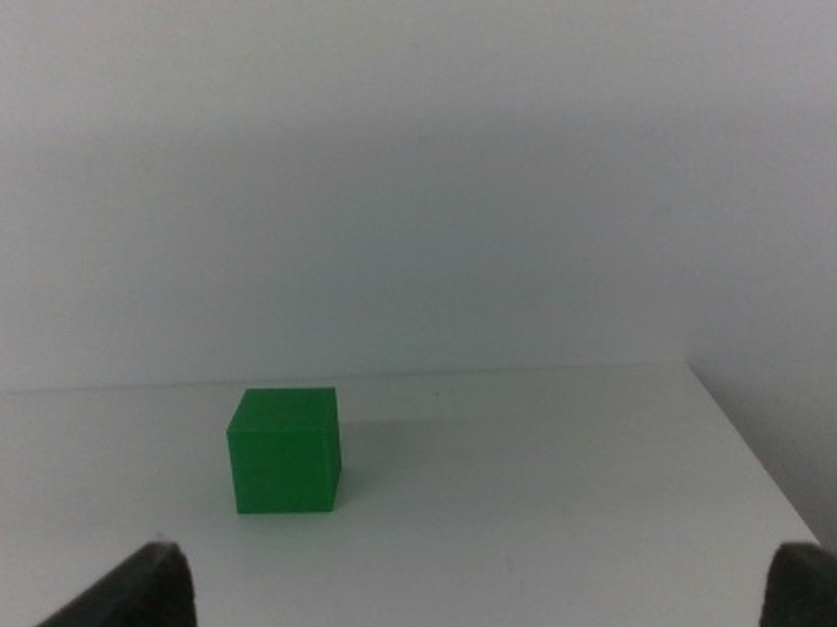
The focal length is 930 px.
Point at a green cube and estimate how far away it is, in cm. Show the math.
Position in the image: (284, 449)
Endpoints: (283, 389), (283, 512)
Size in the image = 512 − 389 = 123 px
True size ≈ 6.7 cm
Distance = focal length × true size / size in the image = 930 × 6.7 / 123 = 50.7 cm
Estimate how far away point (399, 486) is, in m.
0.52
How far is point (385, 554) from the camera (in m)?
0.46
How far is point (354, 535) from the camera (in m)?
0.48
